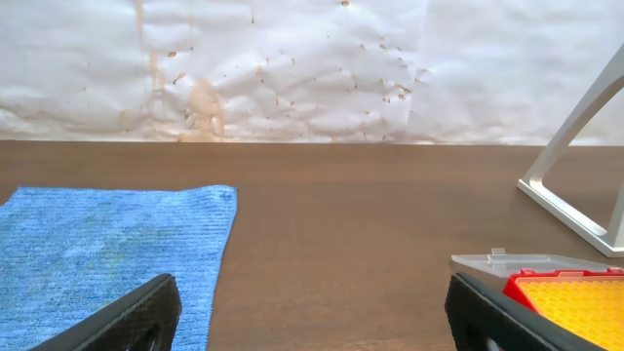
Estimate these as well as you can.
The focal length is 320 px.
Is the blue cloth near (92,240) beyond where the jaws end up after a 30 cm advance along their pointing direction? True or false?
false

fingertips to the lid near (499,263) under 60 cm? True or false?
true

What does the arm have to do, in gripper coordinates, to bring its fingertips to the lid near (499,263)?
Move the gripper 20.5 cm to the right, 17.2 cm down and 21.5 cm forward.

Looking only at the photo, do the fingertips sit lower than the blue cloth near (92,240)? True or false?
True.

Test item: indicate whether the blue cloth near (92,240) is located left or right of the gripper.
The blue cloth near (92,240)? left.

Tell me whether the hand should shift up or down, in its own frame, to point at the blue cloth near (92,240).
Move down.

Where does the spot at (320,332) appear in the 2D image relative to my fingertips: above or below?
In the 2D image, the spot at (320,332) is below the fingertips.

